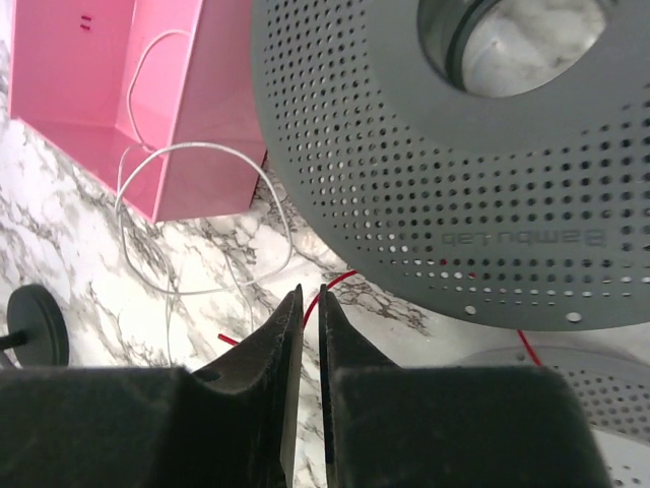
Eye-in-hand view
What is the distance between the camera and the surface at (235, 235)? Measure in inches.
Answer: 10.9 in, roughly.
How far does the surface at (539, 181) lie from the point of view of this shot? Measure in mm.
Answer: Maybe 116 mm.
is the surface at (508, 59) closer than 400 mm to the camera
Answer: Yep.
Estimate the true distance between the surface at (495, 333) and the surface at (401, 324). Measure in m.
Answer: About 0.048 m, straight-line.
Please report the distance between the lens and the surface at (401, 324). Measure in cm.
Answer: It's roughly 21.9 cm from the lens.
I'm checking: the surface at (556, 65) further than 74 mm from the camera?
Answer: Yep.
